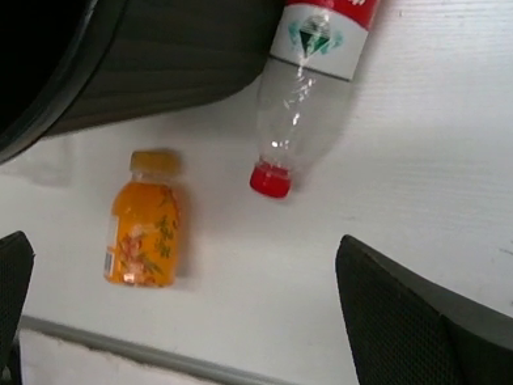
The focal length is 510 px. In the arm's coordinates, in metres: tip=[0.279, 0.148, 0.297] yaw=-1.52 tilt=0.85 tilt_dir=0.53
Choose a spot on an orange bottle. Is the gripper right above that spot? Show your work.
Orange bottle: at (141, 253)
Spot straight below the gripper: (364, 157)
Offset right in the image ≈ -0.165 m
Offset up in the image ≈ -0.085 m
Image right, in the arm's axes = (cos(yaw), sin(yaw)) = (cos(-1.52), sin(-1.52)) = (0.051, -0.999)
Image up, in the arm's axes = (-sin(yaw), cos(yaw)) = (0.999, 0.051)
Move = offset right × image right + offset up × image up = -0.165 × (0.051, -0.999) + (-0.085) × (0.999, 0.051) = (-0.093, 0.161) m
Goal = tip + move = (0.279, 0.148) + (-0.093, 0.161) = (0.186, 0.309) m
Distance to move = √((-0.093)² + 0.161²) = 0.186 m
Lined up (within 0.02 m)? 0.186 ≥ 0.02, so no
